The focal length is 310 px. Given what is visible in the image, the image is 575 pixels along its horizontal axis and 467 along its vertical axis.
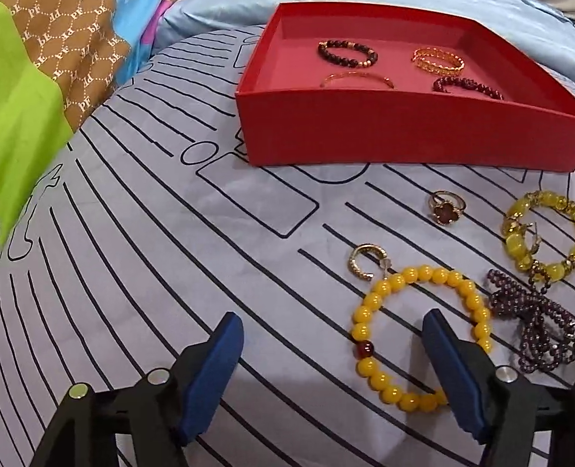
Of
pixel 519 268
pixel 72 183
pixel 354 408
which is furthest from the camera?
pixel 72 183

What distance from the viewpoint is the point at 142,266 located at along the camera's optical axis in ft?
0.475

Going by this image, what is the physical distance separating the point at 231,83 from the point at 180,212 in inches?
5.92

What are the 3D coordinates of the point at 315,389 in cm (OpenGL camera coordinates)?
(0.9, -6.0, -10.6)

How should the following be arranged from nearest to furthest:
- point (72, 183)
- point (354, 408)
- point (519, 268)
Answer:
1. point (354, 408)
2. point (519, 268)
3. point (72, 183)

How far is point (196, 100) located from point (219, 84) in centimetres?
3.1

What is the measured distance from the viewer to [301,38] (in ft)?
0.998

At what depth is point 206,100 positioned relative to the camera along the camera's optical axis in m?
0.235

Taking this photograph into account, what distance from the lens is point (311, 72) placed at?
247 mm

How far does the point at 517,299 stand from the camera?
10.7cm

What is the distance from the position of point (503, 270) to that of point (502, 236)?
0.022 metres

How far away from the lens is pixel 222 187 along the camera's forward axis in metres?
0.170

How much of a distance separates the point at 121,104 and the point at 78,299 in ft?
0.690

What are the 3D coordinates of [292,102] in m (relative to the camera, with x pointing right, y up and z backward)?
(0.001, 0.063, -0.138)

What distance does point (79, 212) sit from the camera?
0.171 m

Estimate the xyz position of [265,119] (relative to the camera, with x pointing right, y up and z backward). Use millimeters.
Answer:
(-12, 57, -147)

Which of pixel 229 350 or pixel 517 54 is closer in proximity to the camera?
pixel 229 350

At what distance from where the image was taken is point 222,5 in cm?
36.0

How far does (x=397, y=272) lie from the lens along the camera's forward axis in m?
0.131

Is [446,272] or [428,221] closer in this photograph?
[446,272]

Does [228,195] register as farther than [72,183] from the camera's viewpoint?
No

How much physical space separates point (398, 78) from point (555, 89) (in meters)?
0.143

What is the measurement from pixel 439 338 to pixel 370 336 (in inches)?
1.22
